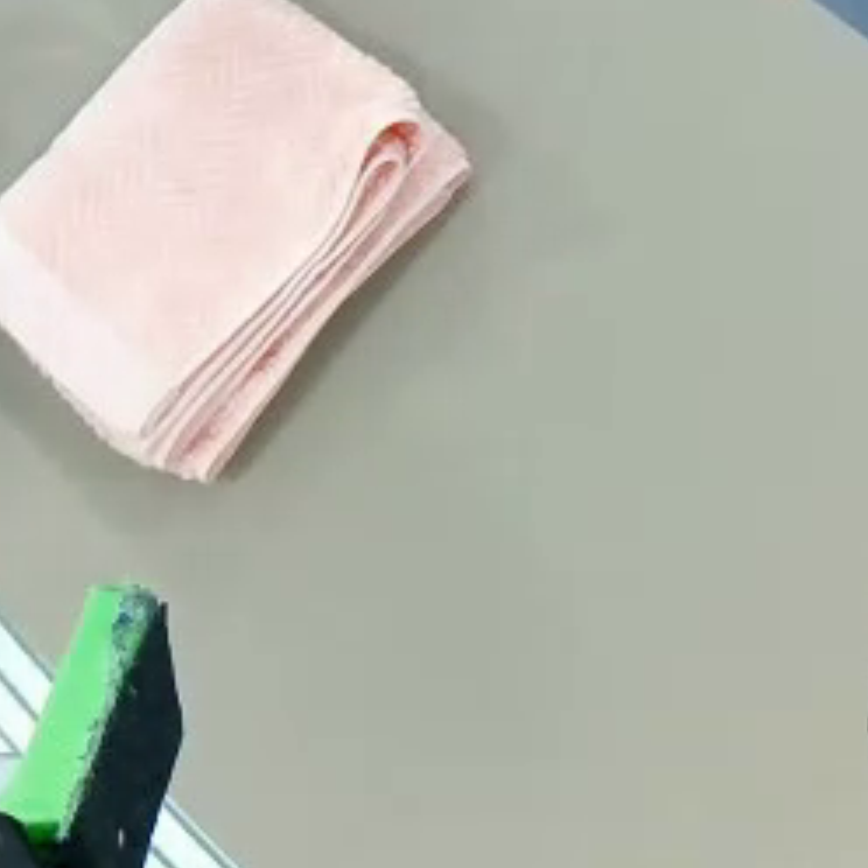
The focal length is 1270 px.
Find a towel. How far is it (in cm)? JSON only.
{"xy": [215, 215], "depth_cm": 68.9}
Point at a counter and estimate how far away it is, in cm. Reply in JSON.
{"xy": [754, 369], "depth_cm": 68.7}
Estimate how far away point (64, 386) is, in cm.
66.8
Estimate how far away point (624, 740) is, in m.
0.646
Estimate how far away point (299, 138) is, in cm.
69.0
